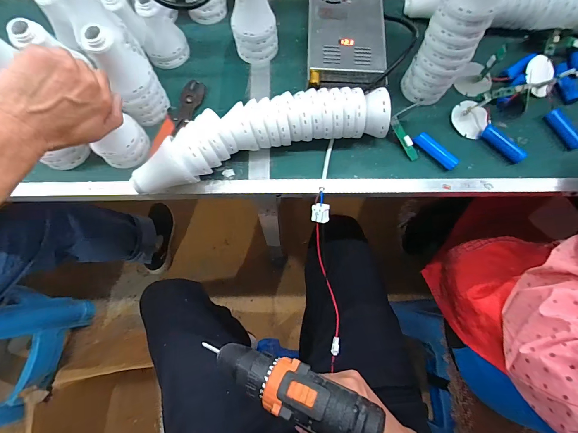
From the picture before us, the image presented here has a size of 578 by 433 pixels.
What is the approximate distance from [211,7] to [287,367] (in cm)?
55.0

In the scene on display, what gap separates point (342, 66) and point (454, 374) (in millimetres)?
617

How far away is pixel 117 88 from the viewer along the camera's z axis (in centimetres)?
37.0

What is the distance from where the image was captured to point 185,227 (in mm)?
1121

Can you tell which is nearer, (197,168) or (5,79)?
(5,79)

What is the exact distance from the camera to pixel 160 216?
111.8cm

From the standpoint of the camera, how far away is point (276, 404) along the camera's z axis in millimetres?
286

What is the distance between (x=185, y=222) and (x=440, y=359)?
3.038 feet

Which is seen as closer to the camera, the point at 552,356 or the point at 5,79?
the point at 5,79

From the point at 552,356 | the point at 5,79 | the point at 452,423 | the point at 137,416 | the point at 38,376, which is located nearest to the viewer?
the point at 5,79

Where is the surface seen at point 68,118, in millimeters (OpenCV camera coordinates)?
(-211, -94, 278)

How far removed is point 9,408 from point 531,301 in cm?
122.9

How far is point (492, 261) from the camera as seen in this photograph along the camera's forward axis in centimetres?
56.2

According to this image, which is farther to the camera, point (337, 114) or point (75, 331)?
point (75, 331)

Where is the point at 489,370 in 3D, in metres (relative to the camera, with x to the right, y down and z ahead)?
(0.326, 0.250, 0.473)

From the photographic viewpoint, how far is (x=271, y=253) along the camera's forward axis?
110.7 cm

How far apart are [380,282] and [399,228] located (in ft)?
1.910

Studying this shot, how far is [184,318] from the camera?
57.4 centimetres

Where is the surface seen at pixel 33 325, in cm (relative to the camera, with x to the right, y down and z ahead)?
(-74.1, 31.6, 84.5)

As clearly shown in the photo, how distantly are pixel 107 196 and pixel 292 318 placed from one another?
2.662 feet

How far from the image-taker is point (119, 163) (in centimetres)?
40.6

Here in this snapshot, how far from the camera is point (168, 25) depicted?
17.06 inches

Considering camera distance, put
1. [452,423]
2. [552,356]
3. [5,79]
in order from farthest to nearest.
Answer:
[452,423] > [552,356] > [5,79]
